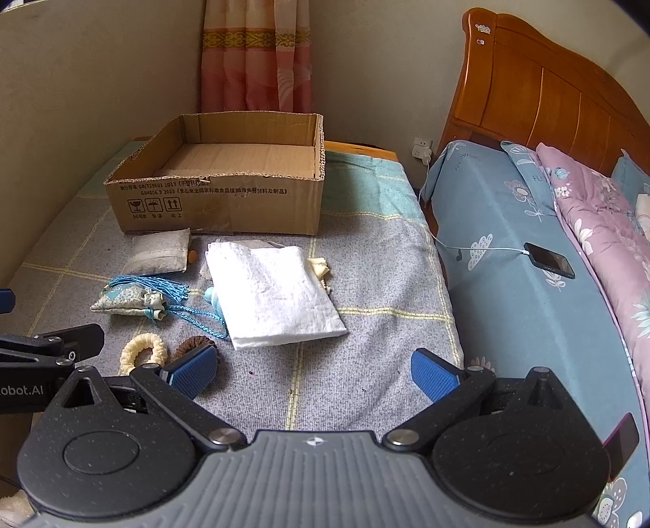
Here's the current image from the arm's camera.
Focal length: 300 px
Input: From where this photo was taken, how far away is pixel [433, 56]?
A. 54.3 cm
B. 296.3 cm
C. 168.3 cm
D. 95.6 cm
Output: D.
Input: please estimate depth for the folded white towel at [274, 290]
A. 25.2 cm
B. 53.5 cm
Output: A.
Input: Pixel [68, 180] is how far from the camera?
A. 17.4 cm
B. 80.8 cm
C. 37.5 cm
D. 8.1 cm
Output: C.
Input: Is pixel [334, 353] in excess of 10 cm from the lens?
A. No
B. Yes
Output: B.
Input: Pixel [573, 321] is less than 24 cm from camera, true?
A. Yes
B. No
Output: B.
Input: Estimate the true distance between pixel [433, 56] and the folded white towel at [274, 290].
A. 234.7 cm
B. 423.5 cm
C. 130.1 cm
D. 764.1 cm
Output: C.
